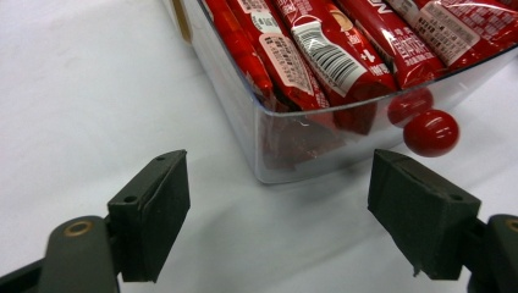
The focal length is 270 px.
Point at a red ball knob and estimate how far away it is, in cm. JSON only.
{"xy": [430, 132], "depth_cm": 9.2}
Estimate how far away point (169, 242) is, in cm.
7.8
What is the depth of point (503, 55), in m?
0.087
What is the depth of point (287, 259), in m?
0.103
